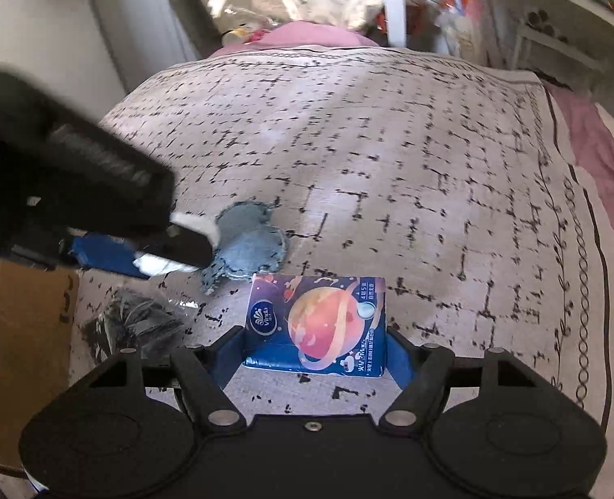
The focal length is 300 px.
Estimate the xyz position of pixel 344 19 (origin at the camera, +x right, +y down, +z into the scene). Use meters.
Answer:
(0.084, -0.541, 0.553)

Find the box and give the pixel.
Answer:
(22, 336)

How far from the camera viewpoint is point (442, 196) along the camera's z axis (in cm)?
21.2

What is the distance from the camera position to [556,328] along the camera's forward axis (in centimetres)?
14.5

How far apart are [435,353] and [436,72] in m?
0.408

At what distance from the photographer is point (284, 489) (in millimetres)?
37

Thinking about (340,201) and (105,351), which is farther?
(340,201)

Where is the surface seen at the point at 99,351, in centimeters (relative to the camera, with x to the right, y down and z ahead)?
(-13.5, 6.4, 15.3)

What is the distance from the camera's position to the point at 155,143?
0.345 m

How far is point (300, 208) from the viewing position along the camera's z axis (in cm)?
22.1

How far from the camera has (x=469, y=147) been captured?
24.6 cm

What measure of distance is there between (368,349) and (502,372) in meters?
0.059

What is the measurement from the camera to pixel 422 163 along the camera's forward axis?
23.4cm

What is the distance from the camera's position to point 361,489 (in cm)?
3.7

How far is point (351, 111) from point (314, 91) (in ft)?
0.257

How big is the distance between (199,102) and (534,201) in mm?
434

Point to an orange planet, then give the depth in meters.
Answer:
(317, 319), 0.128 meters

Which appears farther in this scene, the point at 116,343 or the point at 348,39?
the point at 348,39

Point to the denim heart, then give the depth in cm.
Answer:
(250, 247), 19.3 cm

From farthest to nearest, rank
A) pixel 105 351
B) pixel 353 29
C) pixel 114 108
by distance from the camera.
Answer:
pixel 353 29, pixel 114 108, pixel 105 351
